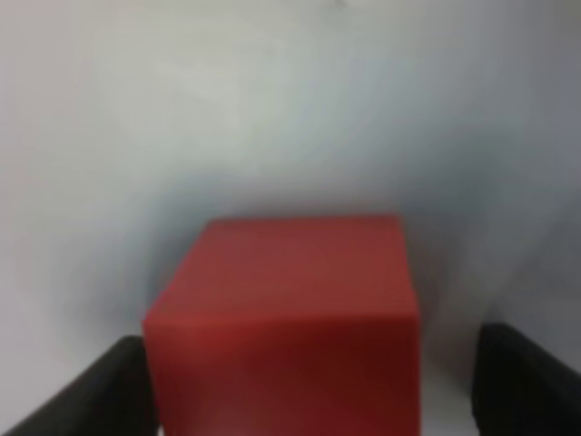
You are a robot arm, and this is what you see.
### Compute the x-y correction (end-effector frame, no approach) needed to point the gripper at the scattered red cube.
Approximately 4 mm to the left and 31 mm up.

